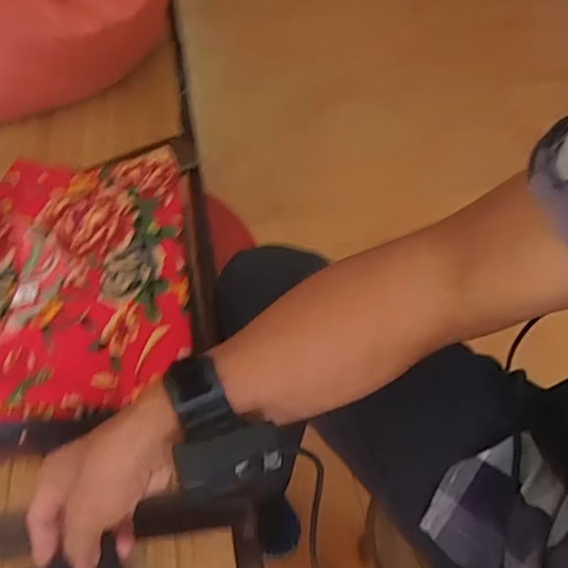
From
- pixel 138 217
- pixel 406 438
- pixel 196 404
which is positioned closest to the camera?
pixel 196 404

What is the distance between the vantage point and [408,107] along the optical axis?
180.4cm

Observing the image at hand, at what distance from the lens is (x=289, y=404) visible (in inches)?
14.91

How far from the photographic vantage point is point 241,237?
117.0 centimetres

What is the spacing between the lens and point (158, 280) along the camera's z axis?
52.4cm

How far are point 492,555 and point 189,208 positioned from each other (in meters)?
0.485

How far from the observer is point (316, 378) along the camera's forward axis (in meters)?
0.376

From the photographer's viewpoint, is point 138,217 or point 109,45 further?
point 109,45

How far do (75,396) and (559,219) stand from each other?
15.18 inches

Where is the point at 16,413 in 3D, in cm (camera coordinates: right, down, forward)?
(-23.8, 11.4, 45.2)

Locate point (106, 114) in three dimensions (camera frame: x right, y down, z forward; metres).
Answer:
(-0.289, -0.272, 0.847)

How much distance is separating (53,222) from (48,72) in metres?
0.300

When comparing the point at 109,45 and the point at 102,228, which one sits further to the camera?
the point at 109,45

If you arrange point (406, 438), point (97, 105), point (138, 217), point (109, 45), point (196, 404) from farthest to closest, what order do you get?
point (97, 105) > point (109, 45) > point (138, 217) > point (406, 438) > point (196, 404)

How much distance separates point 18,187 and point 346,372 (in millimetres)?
423

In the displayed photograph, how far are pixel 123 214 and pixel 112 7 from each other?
1.089ft

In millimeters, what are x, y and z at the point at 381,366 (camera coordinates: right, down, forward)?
(63, 57, 384)

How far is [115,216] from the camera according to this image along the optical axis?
0.570 m

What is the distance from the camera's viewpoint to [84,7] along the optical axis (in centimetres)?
69.2

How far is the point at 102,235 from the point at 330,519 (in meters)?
0.634

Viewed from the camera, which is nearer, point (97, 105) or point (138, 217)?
point (138, 217)

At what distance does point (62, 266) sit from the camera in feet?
1.803

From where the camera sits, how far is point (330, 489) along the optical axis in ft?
3.048
